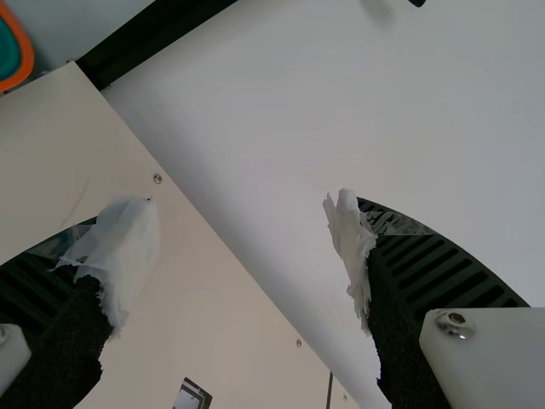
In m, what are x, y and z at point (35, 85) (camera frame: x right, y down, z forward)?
(-0.244, -0.117, 0.338)

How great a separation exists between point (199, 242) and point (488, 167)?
397 mm

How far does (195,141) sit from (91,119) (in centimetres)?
13.8

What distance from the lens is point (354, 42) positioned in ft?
1.156

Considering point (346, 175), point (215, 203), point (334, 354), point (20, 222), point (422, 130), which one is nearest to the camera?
point (20, 222)

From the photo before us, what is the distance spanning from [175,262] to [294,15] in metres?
0.332

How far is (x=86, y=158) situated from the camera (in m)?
0.368

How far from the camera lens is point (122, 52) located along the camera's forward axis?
0.372 metres

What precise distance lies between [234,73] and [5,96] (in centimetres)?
23.4

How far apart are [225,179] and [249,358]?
287mm

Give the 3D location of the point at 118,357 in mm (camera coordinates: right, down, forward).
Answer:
(-165, 170, 354)

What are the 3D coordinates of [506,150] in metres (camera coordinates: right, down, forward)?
(0.278, -0.058, 0.391)

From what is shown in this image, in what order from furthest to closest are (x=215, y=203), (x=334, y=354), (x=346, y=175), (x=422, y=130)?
(x=334, y=354) > (x=215, y=203) > (x=346, y=175) > (x=422, y=130)

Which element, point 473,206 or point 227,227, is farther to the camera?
point 227,227

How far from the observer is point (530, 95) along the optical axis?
1.145ft

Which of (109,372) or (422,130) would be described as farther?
(422,130)

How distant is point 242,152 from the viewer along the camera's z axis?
47.4 cm

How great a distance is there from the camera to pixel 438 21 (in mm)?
326

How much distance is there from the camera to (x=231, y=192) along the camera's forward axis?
522mm

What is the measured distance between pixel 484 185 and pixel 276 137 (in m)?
0.275

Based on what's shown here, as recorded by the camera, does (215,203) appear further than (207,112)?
Yes

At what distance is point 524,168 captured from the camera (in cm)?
39.9

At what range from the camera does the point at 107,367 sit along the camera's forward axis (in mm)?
341
